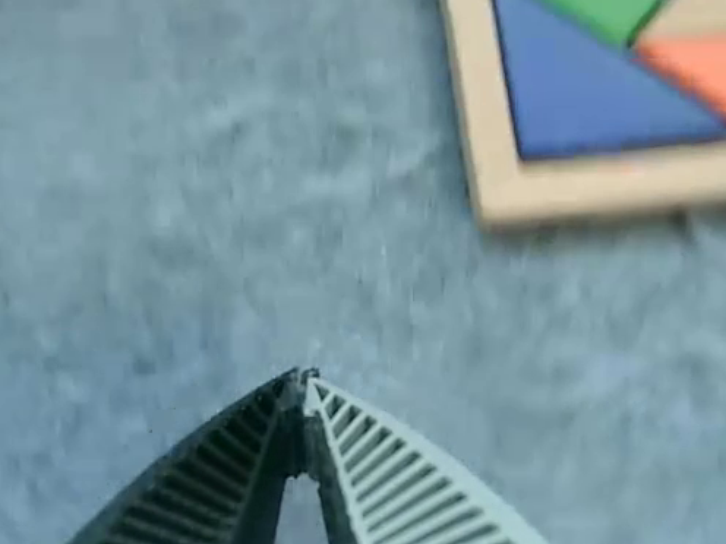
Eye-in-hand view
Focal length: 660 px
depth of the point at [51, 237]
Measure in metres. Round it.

Roughly 0.15 metres from the viewpoint.

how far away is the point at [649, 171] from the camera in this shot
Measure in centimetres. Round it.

It's roughly 15 centimetres from the lens.

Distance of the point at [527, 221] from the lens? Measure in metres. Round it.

About 0.14 metres from the camera.

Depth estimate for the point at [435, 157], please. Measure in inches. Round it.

Approximately 6 inches.

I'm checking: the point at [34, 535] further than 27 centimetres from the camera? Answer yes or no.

no

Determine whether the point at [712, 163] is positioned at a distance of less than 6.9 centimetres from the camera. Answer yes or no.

no

